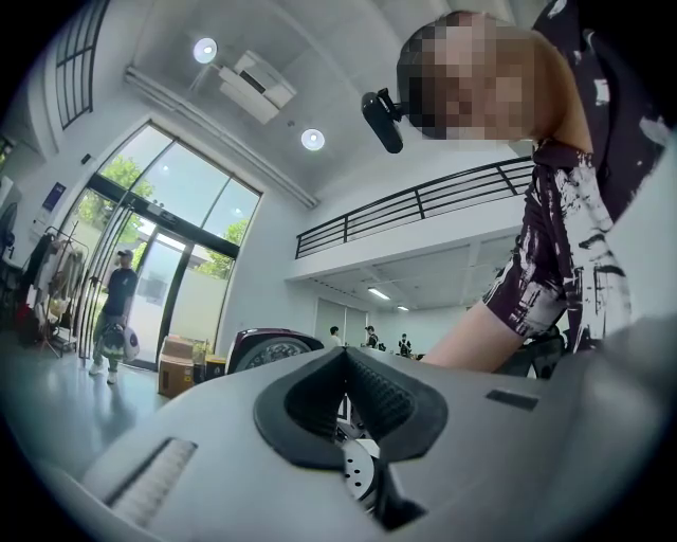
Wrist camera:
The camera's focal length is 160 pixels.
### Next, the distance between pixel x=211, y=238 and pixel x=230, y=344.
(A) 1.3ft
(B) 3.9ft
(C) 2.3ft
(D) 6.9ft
D

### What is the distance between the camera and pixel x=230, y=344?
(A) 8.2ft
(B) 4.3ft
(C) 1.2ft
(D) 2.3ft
A

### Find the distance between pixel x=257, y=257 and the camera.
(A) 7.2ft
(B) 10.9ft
B

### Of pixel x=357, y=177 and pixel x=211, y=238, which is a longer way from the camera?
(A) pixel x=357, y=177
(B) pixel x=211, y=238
A

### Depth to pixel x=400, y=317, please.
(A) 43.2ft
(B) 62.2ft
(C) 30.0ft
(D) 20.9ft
D

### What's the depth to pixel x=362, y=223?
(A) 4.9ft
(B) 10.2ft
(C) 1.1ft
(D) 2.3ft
B

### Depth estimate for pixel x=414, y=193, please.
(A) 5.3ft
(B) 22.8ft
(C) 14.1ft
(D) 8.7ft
D

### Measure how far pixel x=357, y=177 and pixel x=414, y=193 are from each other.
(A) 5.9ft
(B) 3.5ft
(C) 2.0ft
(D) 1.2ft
A

